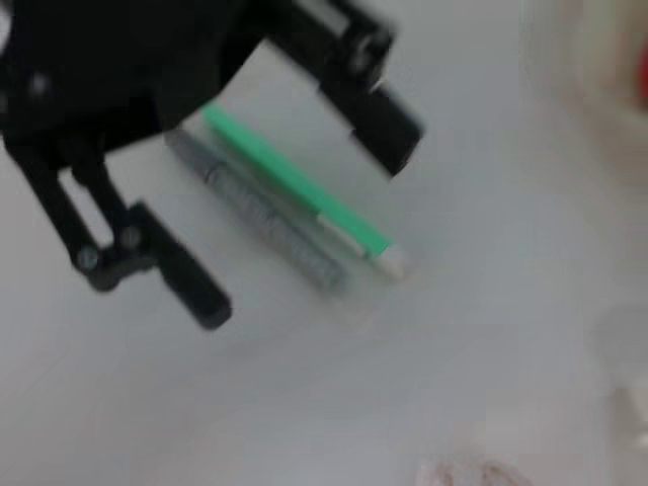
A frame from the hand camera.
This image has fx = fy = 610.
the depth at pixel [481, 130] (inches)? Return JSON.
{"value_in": 11.8}
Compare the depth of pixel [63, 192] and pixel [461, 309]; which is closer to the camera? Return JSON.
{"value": "pixel [63, 192]"}
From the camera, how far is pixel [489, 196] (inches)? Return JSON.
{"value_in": 11.3}
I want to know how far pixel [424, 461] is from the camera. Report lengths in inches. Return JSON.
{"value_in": 9.8}
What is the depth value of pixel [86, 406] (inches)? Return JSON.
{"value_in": 10.6}
